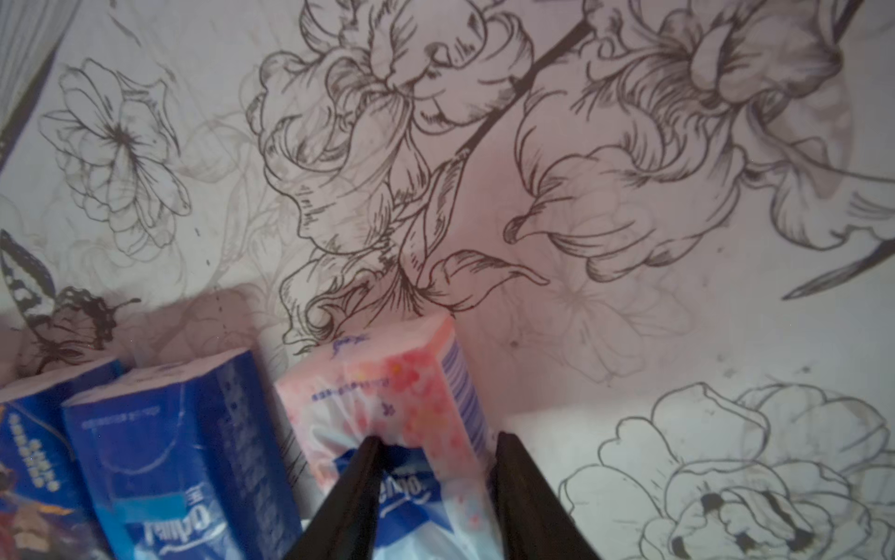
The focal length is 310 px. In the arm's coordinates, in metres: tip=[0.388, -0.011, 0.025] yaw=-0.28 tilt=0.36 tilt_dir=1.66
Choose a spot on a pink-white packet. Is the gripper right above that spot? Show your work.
Pink-white packet: pixel (402, 383)
Spot straight below the gripper: (442, 454)
Error right in the picture: about -0.010 m
Error up in the picture: about 0.024 m
Picture right, in the arm's axes = (cos(yaw), sin(yaw)) = (cos(-0.28), sin(-0.28)) = (0.961, -0.276)
Picture up, in the arm's axes = (-sin(yaw), cos(yaw)) = (0.276, 0.961)
Move = error right * picture right + error up * picture up = -0.010 * (0.961, -0.276) + 0.024 * (0.276, 0.961) = (-0.003, 0.026) m
New position = tip + move = (0.388, -0.011) + (-0.003, 0.026) = (0.385, 0.015) m
Distance to move = sqrt((-0.003)^2 + 0.026^2) = 0.026 m
Lined up (within 0.02 m)? 0.026 >= 0.02, so no
